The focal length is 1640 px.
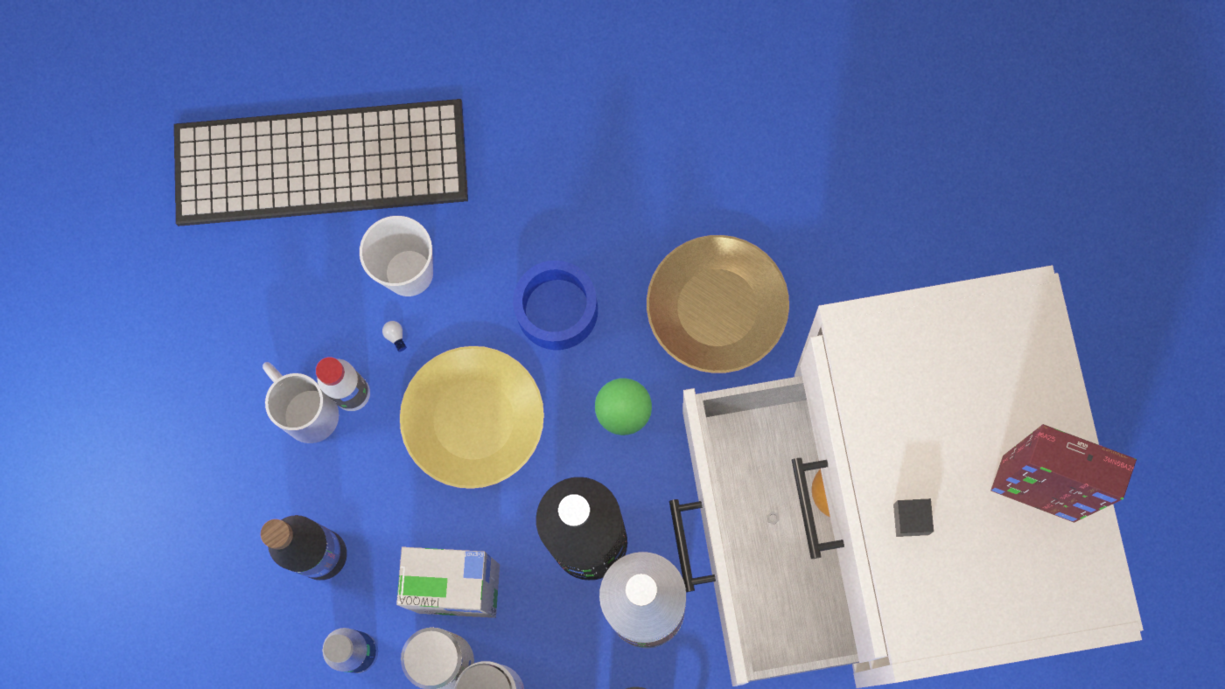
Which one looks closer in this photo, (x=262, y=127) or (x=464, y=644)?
(x=464, y=644)

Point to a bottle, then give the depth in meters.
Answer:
[643, 599], 1.590 meters

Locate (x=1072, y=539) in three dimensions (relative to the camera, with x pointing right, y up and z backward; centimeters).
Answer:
(43.6, -18.5, -155.9)

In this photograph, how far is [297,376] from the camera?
1879 mm

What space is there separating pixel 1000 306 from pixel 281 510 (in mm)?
868

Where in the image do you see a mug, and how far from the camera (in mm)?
(300, 407), 1958 mm

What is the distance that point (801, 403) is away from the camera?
1921mm

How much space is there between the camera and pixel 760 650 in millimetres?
1861

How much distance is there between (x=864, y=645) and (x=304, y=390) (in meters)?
0.74

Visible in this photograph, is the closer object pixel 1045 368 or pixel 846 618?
pixel 1045 368

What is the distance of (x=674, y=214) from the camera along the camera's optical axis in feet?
6.55

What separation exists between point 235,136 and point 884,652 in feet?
3.34

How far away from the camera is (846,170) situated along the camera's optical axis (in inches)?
78.83

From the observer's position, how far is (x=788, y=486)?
190.0 cm

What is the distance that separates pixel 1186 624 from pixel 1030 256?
462 mm

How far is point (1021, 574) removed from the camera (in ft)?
5.10

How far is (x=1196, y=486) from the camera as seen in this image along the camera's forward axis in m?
1.90

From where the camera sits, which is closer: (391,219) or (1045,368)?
(1045,368)

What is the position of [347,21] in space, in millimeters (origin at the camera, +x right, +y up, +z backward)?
(-333, 407, -2070)
